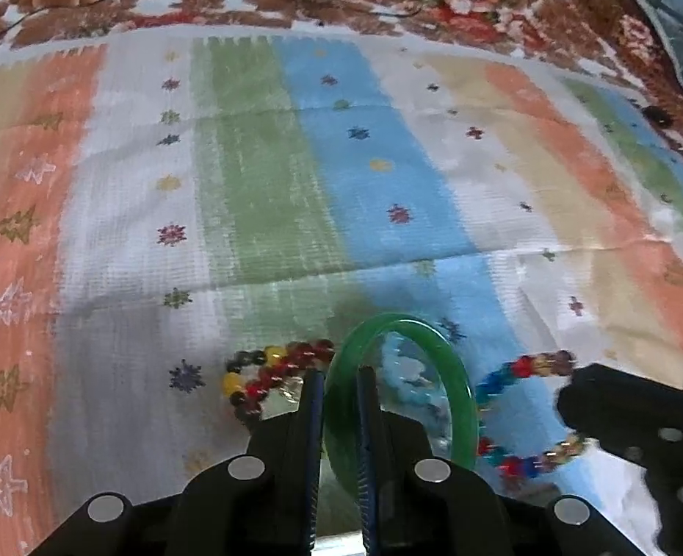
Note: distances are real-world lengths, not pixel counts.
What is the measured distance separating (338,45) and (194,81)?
0.22m

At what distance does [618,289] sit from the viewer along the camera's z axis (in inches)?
15.76

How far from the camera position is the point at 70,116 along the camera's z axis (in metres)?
0.39

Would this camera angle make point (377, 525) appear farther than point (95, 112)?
No

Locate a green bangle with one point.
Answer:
(458, 376)

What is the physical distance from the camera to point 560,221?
1.437 ft

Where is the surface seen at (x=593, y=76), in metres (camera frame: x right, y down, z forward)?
(0.543, -0.432, 0.793)

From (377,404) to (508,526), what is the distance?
0.04 m

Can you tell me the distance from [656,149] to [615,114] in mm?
103

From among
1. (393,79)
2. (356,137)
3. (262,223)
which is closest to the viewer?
(262,223)

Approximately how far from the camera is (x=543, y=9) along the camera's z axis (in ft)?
2.76

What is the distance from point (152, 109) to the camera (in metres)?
0.42

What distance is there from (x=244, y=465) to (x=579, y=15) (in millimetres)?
1227

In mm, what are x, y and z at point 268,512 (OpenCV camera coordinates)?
(-13, 42, 72)

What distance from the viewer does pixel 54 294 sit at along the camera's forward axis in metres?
0.28

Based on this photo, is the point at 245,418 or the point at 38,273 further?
the point at 38,273

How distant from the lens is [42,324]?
26.2 centimetres

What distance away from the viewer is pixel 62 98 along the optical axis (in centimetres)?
40.3
